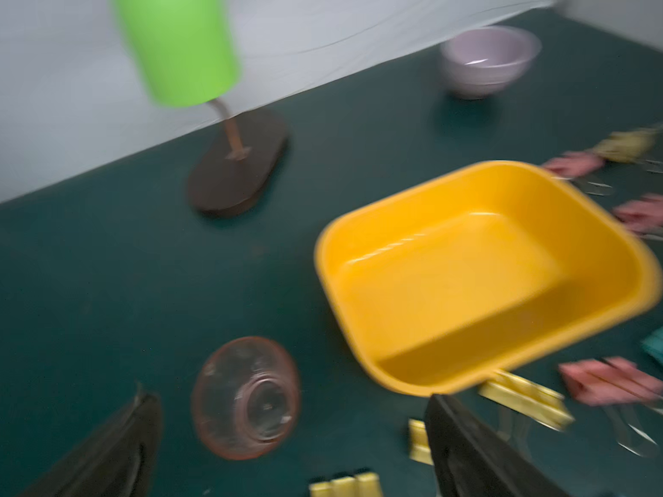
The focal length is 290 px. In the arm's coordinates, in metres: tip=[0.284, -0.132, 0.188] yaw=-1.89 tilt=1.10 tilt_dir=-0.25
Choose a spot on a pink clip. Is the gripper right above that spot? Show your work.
Pink clip: at (610, 381)
Spot straight below the gripper: (323, 446)
Error right in the picture ≈ 0.228 m
Error up in the picture ≈ 0.036 m
Picture right, in the arm's axes = (cos(yaw), sin(yaw)) = (cos(-1.89), sin(-1.89)) = (-0.314, -0.949)
Picture up, in the arm's axes = (-sin(yaw), cos(yaw)) = (0.949, -0.314)
Move = error right × picture right + error up × picture up = 0.228 × (-0.314, -0.949) + 0.036 × (0.949, -0.314) = (-0.037, -0.228) m
Target = tip + move = (0.284, -0.132) + (-0.037, -0.228) = (0.247, -0.360) m
Length of the move = √((-0.037)² + (-0.228)²) = 0.231 m
Lined up (within 0.02 m)? 0.231 ≥ 0.02, so no
